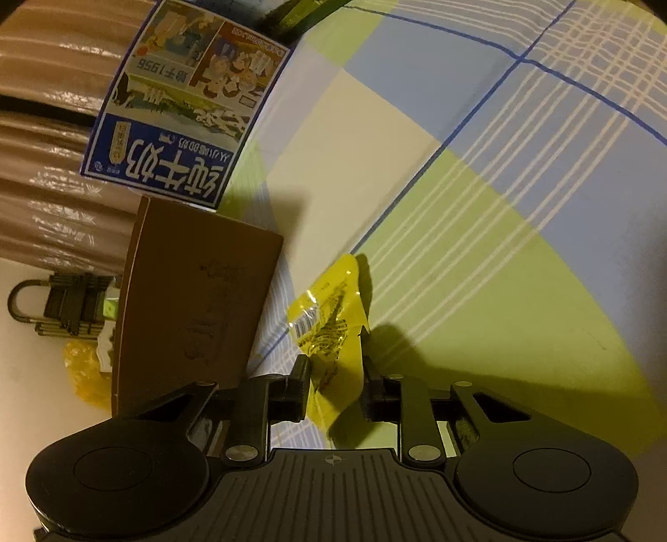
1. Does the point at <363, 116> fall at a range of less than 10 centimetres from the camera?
No.
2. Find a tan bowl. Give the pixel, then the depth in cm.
I'd need a view that shows the tan bowl, and this one doesn't.
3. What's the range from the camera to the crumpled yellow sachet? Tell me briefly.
Maybe 16.8 centimetres.
